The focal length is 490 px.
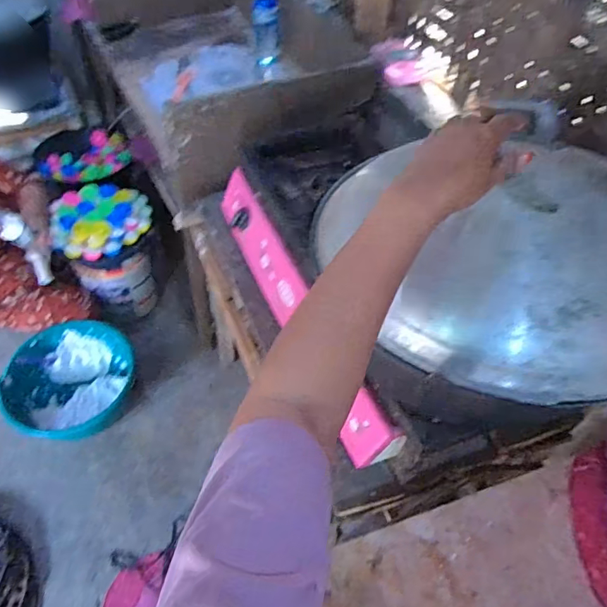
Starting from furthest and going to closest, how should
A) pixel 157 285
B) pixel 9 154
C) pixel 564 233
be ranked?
1. pixel 9 154
2. pixel 157 285
3. pixel 564 233

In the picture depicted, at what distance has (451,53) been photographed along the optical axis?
1.358m

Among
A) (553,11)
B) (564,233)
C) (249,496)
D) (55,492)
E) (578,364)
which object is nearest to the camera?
(249,496)

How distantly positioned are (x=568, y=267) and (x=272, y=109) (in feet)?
2.957

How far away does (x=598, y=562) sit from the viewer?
0.519 m

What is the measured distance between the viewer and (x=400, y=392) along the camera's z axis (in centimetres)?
69.4

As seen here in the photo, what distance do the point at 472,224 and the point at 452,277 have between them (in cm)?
7.1

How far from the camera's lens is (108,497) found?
1.408 meters

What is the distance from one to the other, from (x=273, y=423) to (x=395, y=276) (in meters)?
0.164

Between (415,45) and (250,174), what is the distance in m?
0.651

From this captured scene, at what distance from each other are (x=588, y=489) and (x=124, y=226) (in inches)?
58.49

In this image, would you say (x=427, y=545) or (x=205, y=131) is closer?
(x=427, y=545)

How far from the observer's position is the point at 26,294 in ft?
5.399

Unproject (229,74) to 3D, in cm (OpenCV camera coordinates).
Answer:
(-25.3, -73.2, 165.1)

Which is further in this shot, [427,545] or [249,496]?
[427,545]

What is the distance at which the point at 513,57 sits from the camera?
46.37 inches

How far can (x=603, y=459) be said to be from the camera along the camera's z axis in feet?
1.916

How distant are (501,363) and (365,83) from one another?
108.8 cm

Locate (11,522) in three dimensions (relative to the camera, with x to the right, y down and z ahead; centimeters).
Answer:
(-85.3, 63.8, 128.5)

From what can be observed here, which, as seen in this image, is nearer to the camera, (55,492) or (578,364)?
(578,364)

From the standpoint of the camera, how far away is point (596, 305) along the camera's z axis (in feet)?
1.712

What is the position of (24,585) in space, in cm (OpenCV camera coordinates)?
(-76.6, 77.4, 119.9)

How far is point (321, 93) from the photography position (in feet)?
4.361
